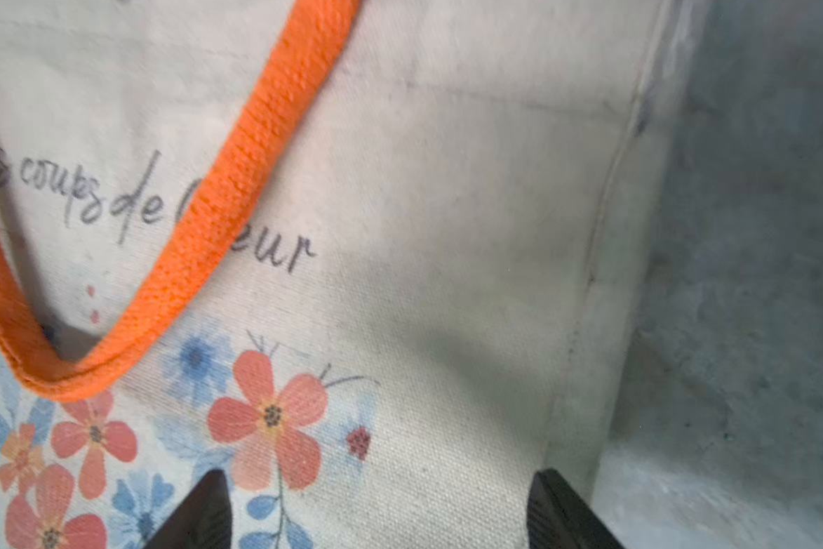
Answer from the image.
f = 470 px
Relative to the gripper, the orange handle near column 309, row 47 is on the left.
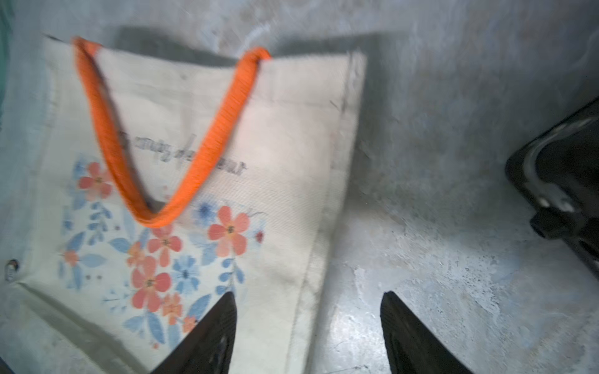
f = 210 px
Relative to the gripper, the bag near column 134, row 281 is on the left.
